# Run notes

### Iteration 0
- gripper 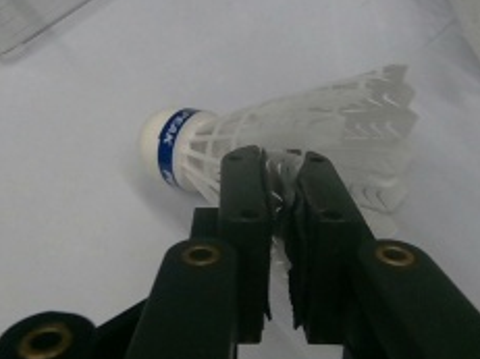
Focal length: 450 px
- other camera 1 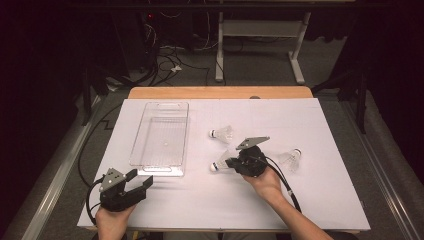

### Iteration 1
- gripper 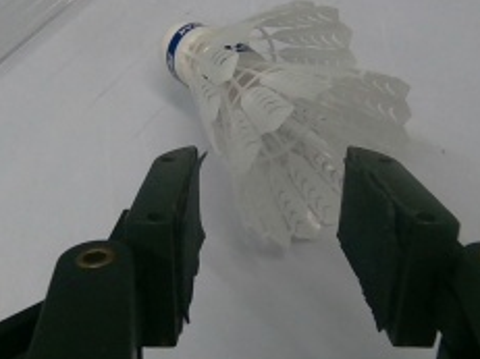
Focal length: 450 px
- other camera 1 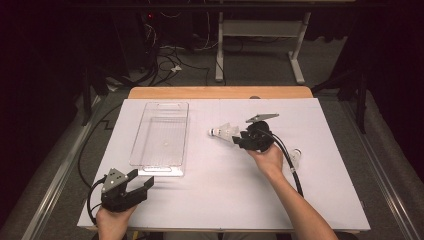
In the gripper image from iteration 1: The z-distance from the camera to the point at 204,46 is 16 centimeters.
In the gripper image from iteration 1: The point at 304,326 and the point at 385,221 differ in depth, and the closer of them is the point at 385,221.
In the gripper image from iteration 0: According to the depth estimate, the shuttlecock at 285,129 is 12 centimeters from the camera.
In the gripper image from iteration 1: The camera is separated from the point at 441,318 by 8 centimeters.
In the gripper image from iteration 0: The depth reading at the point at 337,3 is 18 centimeters.
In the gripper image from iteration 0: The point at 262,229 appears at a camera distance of 8 centimeters.
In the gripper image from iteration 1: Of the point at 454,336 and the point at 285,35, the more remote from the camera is the point at 285,35.
